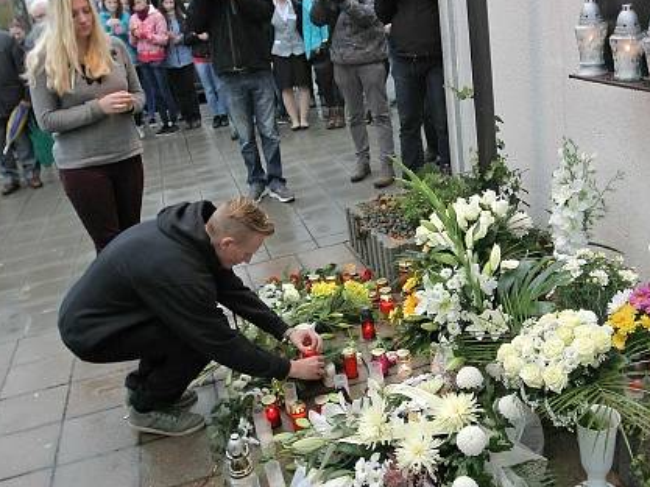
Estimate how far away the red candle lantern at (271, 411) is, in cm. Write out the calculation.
Edge pixels: (269, 395), (276, 431)
True size ≈ 16.0 cm
Apparent size = sqrt((276 - 269)^2 + (431 - 395)^2) = 37 px
Focal length ≈ 750 px
Distance from the camera = focal length * true size / apparent size = 750 * 16.0 / 37 = 324.3 cm
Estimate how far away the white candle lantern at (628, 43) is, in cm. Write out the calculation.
Edge pixels: (624, 4), (627, 82)
True size ≈ 28.8 cm
Apparent size = sqrt((627 - 624)^2 + (82 - 4)^2) = 78 px
Distance from the camera = focal length * true size / apparent size = 750 * 28.8 / 78 = 276.9 cm
